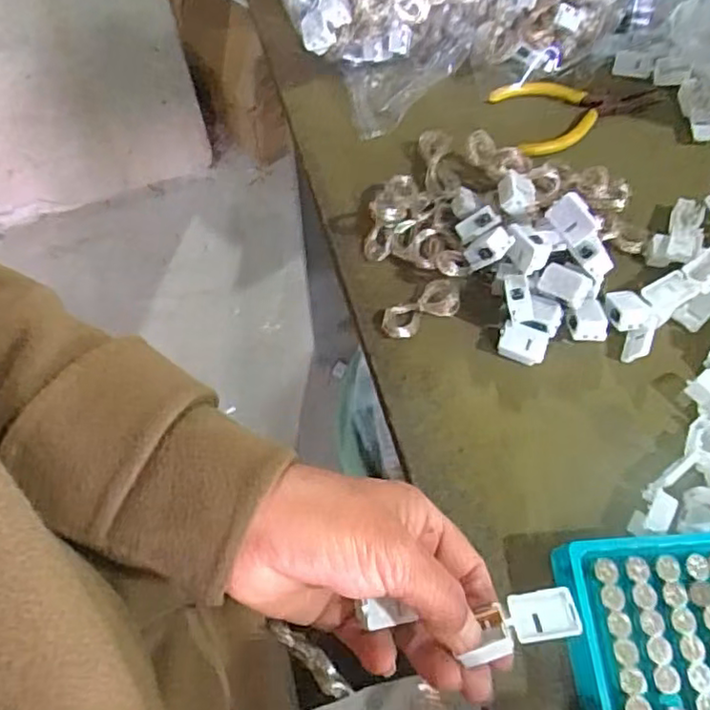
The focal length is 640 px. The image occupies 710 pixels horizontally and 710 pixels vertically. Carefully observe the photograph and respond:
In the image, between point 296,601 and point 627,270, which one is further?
point 627,270

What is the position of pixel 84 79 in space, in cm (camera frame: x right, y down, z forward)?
(-44.1, -44.9, 104.0)

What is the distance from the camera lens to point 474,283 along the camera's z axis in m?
0.402

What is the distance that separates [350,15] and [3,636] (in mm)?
390

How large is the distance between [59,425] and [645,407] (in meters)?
0.307

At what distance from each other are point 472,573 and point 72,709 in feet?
0.567

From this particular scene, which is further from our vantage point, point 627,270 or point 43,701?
point 627,270

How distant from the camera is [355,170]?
437 millimetres

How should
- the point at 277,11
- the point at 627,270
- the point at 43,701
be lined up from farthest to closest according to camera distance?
the point at 277,11
the point at 627,270
the point at 43,701

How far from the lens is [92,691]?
18.5cm

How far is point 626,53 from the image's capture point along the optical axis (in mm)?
475

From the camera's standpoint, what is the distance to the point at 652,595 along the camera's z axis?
293 millimetres

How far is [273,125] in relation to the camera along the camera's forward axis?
1.228 meters

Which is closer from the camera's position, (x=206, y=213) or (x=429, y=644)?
(x=429, y=644)

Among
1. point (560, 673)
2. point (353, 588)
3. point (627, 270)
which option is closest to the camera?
point (353, 588)

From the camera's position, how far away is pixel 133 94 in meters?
1.101

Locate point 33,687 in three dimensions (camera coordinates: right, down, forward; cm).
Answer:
(-9.0, 9.3, 17.8)

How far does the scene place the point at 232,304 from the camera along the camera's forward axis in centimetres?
123.0

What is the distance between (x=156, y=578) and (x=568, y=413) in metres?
0.251

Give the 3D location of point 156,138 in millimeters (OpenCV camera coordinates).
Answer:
(-369, -403, 1188)

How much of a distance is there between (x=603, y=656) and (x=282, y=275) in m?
0.999

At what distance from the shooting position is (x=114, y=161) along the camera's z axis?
3.956 ft

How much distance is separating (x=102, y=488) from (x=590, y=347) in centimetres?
27.9
